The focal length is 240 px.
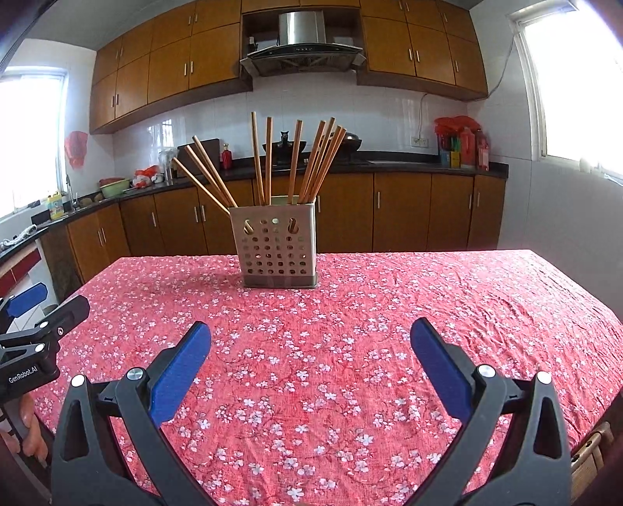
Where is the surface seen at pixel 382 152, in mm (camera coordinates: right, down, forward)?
(612, -855, 1858)

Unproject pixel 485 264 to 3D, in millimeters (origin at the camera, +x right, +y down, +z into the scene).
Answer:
(390, 26, 434)

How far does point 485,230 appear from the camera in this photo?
5.046 ft

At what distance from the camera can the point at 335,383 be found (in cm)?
21.9

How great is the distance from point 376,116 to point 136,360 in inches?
84.04

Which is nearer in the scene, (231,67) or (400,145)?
(231,67)

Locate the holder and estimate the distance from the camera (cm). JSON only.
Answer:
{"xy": [275, 249], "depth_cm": 37.3}

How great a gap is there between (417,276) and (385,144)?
1.772 metres

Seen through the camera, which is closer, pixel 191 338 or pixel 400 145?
pixel 191 338

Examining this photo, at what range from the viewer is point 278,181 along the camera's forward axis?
4.620 feet

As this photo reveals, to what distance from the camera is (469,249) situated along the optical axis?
1598 mm

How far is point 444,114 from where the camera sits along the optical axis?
1.696 metres

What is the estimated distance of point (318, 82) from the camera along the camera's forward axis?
5.345 feet

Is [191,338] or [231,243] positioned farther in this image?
[231,243]

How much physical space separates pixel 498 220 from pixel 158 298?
2.155 m

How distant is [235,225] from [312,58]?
1.660 metres

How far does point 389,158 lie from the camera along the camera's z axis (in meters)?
1.867

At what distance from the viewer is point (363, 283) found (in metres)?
0.406
